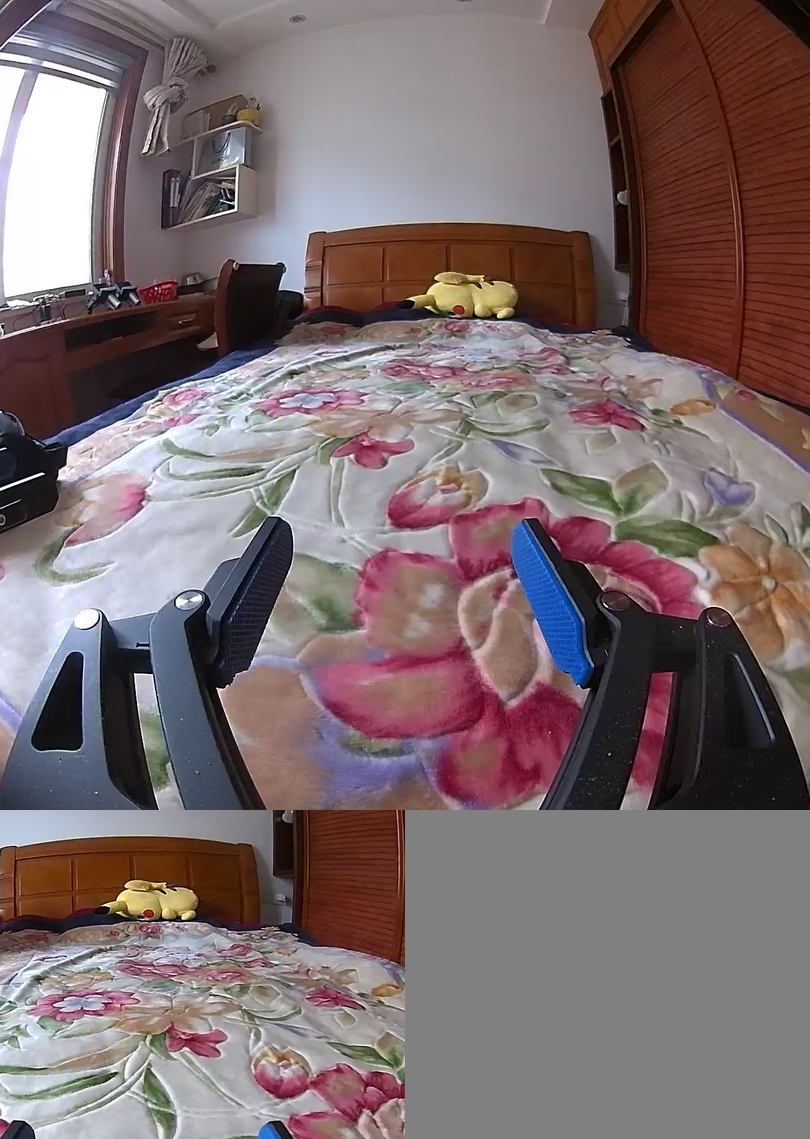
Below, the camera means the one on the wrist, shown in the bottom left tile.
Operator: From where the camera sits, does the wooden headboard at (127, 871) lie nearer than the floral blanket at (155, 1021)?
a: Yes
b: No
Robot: b
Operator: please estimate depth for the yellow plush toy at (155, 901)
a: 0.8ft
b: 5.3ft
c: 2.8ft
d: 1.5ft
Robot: b
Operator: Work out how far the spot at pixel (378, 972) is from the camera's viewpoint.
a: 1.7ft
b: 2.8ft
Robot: b
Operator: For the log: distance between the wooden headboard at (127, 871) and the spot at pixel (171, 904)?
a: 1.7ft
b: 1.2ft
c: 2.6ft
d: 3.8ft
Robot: b
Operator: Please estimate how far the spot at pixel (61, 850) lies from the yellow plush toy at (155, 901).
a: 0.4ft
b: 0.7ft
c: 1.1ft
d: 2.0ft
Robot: d
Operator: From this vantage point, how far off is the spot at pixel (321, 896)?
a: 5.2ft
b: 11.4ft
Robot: a
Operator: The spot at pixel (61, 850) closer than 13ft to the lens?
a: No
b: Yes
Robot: b
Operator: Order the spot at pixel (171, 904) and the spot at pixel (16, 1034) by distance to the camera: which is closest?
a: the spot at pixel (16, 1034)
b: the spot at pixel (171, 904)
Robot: a
